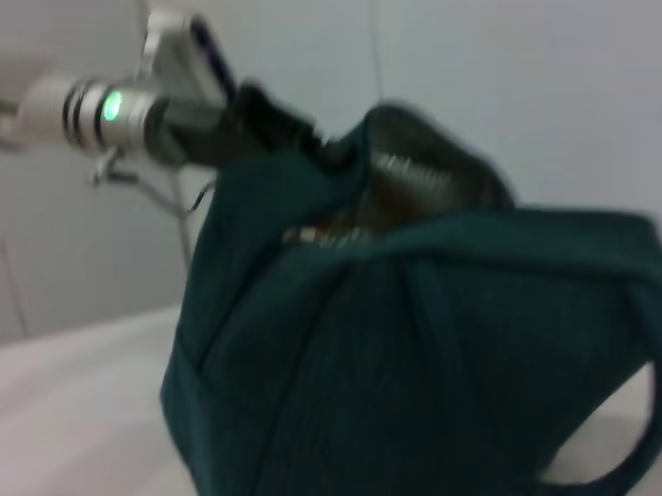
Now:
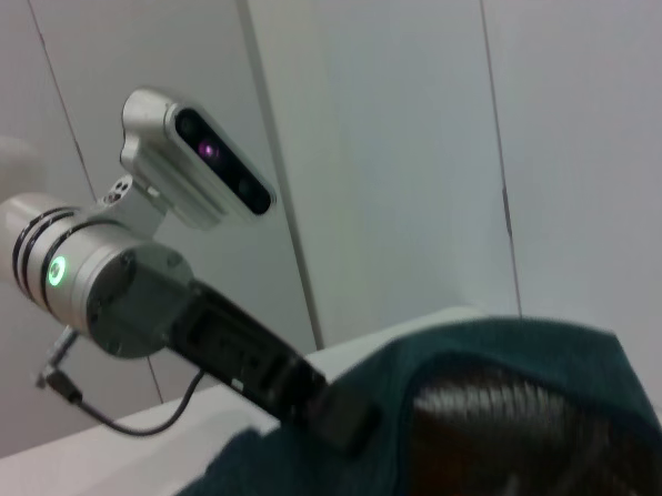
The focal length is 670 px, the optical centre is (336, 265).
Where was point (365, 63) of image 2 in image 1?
[270, 66]
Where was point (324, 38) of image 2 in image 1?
[233, 49]
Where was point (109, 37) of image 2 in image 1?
[19, 48]
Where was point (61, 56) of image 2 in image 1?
out of view
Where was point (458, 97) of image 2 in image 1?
[346, 82]
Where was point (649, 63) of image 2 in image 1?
[476, 38]
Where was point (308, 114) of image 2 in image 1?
hidden
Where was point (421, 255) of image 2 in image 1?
hidden
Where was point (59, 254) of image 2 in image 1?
[104, 91]
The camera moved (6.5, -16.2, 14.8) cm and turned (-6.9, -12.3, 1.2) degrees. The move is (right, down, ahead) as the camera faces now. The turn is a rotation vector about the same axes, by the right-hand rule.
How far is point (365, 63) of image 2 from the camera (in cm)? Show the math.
Match in image 1: (270, 66)
Lens distortion: small
Without the rotation = (270, 66) rotated by (6.9, 12.3, -1.2) degrees = (410, -26)
Shift in y = -26 - 63 = -89 px
Pixels from centre = -26 - 265 = -291 px
Depth = (focal length · move down - pixels from centre · move ahead) / shift = (670 · (-16.2) - (-291) · 14.8) / (-89) = (-10854 - (-4306.8)) / (-89) = -6547.2 / (-89) = 73.6 cm
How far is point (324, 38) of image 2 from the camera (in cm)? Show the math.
Match in image 1: (233, 49)
Lens distortion: small
Without the rotation = (233, 49) rotated by (6.9, 12.3, -1.2) degrees = (371, -41)
Shift in y = -41 - 38 = -79 px
Pixels from centre = -41 - 265 = -306 px
Depth = (focal length · move down - pixels from centre · move ahead) / shift = (670 · (-16.2) - (-306) · 14.8) / (-79) = (-10854 - (-4528.8)) / (-79) = -6325.2 / (-79) = 80.1 cm
